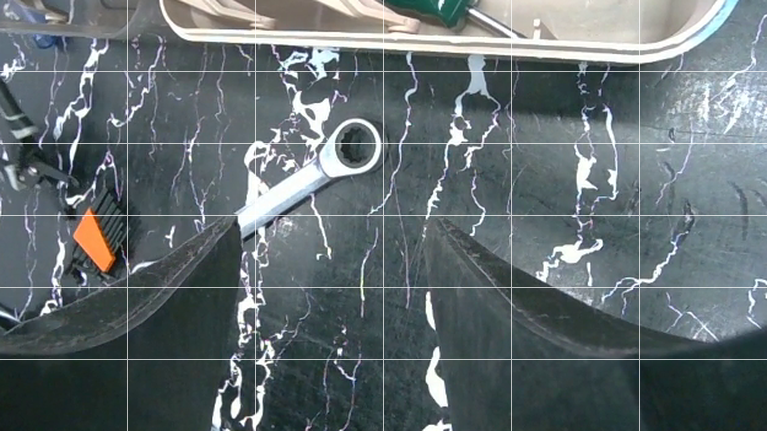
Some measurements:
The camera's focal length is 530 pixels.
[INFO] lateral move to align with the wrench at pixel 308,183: left 1.5 cm
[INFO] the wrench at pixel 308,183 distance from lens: 32.2 cm
